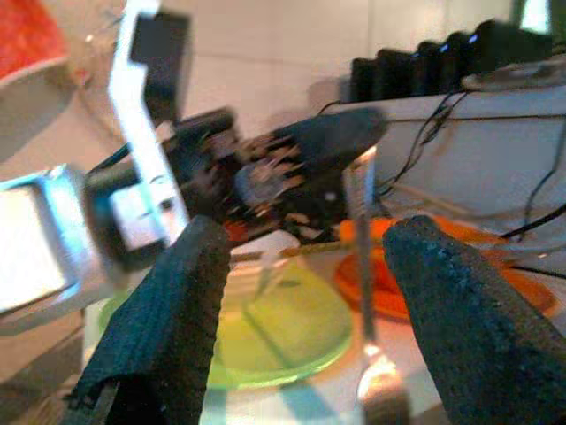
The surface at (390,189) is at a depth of 68 cm.
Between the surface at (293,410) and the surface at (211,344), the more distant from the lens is the surface at (293,410).
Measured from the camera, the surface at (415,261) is 9 cm away.
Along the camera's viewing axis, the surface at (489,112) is 49 cm out.
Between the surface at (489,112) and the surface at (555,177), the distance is 12 cm.
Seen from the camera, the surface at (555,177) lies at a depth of 43 cm.
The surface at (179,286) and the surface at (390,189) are 66 cm apart.
